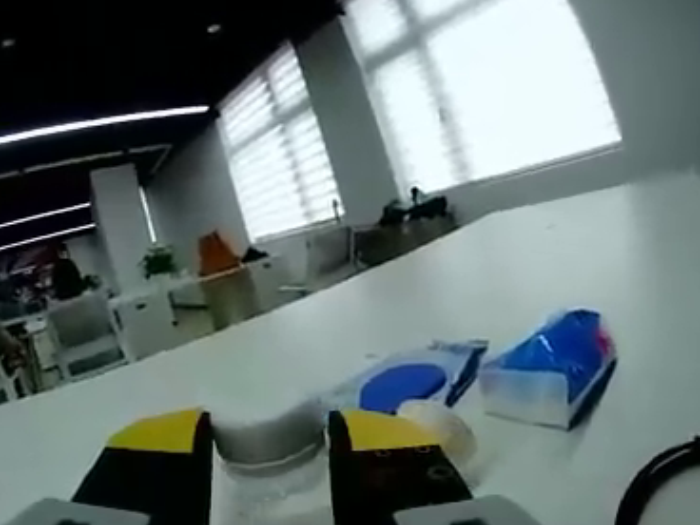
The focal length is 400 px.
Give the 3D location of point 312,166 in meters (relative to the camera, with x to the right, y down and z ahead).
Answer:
(-0.399, -1.052, 4.328)

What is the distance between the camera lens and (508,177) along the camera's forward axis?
278.7 cm

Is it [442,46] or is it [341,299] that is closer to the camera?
[341,299]

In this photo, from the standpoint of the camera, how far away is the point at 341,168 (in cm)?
403.6

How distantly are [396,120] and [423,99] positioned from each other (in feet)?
1.13

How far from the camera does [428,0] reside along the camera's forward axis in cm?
273.9

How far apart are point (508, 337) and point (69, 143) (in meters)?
5.50

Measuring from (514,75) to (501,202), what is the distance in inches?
37.30

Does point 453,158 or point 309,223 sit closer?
point 453,158

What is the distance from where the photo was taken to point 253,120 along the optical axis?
482.7 cm

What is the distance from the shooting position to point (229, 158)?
5.43 m

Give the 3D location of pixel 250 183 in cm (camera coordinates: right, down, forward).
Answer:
(-132.4, -104.9, 517.5)

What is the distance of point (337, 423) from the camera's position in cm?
10.2

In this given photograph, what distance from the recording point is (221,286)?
346.5 centimetres

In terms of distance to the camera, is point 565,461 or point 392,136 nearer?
point 565,461

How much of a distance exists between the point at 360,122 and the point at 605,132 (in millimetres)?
2284

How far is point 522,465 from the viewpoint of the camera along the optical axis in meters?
0.28

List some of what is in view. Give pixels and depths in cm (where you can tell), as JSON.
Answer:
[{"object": "flat blue-and-white packet", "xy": [411, 379], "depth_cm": 46.0}, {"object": "coiled black cable", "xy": [697, 512]}, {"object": "pale roll", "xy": [455, 430], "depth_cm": 27.2}, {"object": "blue tissue pack", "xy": [550, 366], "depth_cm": 31.1}]
